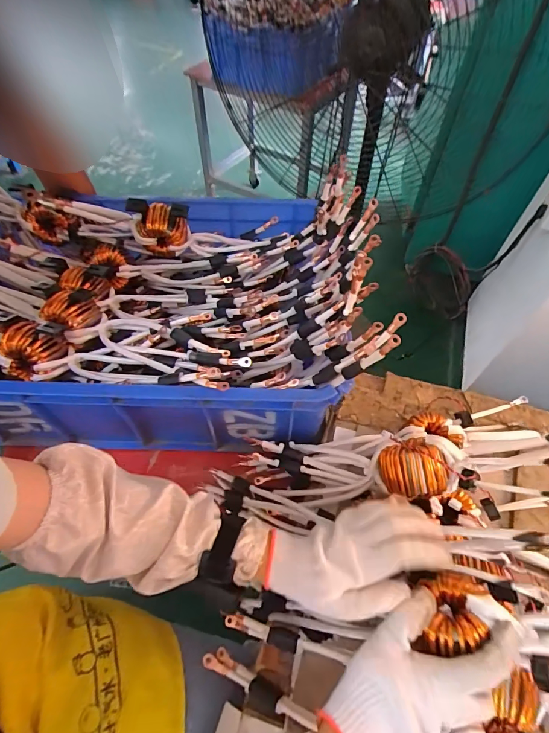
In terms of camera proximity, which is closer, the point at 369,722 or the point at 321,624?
the point at 369,722

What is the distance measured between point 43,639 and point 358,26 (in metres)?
1.163

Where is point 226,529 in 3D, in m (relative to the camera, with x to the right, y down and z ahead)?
(-0.049, 0.165, 0.379)

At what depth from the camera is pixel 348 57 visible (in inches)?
32.65

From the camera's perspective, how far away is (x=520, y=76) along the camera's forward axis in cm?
128.2

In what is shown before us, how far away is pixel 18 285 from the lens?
612 millimetres

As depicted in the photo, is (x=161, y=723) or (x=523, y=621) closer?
(x=523, y=621)

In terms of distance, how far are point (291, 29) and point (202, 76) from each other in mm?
468

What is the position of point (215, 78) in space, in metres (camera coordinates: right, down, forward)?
(-0.214, -1.046, 1.358)

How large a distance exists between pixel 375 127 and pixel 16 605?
108.1 centimetres

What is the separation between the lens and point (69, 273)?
59.3 centimetres

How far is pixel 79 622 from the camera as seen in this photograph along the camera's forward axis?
18.60 inches

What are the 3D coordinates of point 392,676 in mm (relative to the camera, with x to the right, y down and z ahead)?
(96, 253, 306)

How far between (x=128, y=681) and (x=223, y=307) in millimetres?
500

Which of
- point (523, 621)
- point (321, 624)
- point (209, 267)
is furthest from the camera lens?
point (209, 267)

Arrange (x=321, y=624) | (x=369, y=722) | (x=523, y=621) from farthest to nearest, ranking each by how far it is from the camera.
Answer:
(x=321, y=624), (x=523, y=621), (x=369, y=722)

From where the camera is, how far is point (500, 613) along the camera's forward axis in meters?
0.322

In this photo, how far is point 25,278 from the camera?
24.35 inches

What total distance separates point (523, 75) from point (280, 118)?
0.941 meters

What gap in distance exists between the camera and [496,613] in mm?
322

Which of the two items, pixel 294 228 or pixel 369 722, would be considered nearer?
pixel 369 722

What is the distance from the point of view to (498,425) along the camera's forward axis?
592 mm

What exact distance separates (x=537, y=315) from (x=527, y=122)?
853mm
